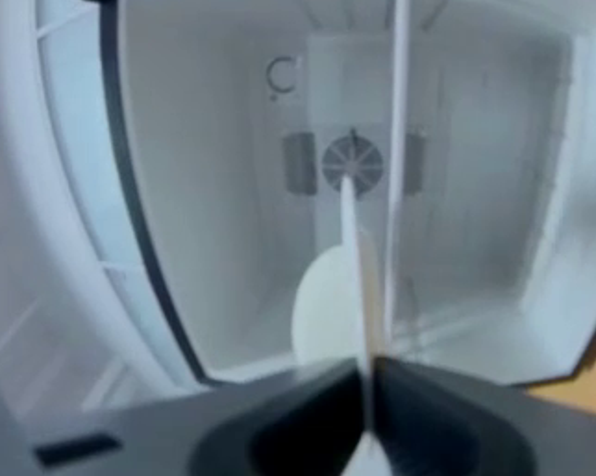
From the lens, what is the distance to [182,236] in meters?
0.252

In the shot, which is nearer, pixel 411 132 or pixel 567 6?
pixel 567 6

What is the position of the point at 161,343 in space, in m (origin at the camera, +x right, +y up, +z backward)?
(-0.865, -0.648, -1.683)

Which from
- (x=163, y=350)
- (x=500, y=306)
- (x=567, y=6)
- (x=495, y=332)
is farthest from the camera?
(x=163, y=350)

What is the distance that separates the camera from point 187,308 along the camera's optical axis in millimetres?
261

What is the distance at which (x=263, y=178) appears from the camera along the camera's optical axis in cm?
40.1

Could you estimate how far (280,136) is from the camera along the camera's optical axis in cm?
36.9

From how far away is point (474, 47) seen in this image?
245 mm

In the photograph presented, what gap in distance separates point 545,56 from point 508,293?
32.7 cm

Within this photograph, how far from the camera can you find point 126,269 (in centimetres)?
138.2

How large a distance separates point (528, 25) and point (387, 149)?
214 mm

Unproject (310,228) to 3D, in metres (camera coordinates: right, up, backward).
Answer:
(0.018, 0.014, -0.421)

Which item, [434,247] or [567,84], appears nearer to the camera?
[567,84]

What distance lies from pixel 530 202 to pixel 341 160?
264mm

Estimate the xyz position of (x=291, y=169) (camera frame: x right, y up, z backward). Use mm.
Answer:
(-11, 95, -386)

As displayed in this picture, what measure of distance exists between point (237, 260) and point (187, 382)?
1.964m

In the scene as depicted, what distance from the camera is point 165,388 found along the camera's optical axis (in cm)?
201.2

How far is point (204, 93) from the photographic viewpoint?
0.843 ft

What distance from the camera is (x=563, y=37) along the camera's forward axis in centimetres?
16.0

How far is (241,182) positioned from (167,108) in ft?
0.490

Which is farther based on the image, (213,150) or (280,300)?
(280,300)

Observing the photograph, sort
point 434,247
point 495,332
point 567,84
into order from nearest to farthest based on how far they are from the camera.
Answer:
1. point 567,84
2. point 495,332
3. point 434,247

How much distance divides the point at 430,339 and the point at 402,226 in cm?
16.2
